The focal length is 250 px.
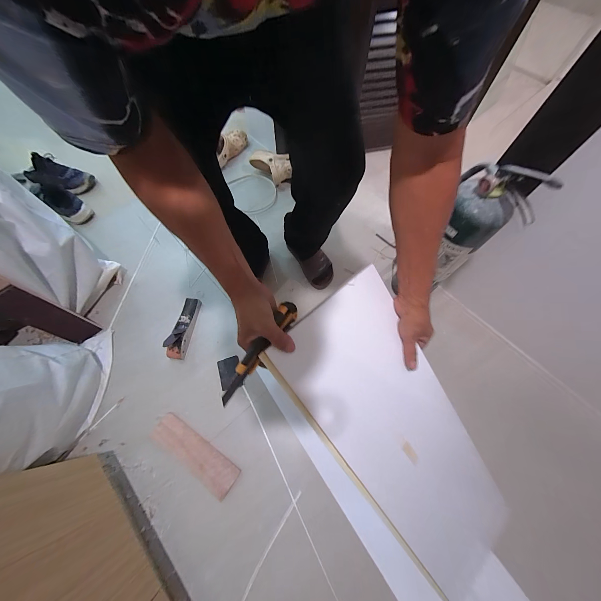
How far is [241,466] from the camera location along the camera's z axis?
0.699 meters

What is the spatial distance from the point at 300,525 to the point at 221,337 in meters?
0.562

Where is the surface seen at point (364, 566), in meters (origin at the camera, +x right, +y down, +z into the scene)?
(0.155, 0.644, 0.612)

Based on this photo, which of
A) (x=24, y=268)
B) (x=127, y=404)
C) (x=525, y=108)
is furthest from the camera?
(x=127, y=404)

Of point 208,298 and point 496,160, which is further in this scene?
point 208,298

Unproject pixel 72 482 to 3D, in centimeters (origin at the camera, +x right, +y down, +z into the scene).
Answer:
(-48.4, 38.7, 53.6)

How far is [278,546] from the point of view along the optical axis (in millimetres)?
625

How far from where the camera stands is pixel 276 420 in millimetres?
758

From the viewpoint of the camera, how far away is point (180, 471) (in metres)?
0.683

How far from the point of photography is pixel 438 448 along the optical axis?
0.548 metres

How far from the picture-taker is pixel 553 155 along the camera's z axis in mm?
470

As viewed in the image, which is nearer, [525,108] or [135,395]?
[525,108]

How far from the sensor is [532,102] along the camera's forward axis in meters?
0.471

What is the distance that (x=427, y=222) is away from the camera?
360 millimetres

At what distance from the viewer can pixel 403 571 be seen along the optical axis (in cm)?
61.1

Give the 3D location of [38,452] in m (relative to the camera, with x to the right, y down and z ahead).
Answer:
(-0.608, 0.354, 0.587)

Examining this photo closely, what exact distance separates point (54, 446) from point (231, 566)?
52.4cm

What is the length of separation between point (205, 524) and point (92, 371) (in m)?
0.528

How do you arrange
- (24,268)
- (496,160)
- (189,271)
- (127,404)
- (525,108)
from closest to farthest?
(525,108) → (496,160) → (24,268) → (127,404) → (189,271)

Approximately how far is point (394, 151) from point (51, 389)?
2.901ft

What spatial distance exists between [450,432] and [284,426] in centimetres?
43.7

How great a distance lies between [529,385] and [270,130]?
4.435 ft
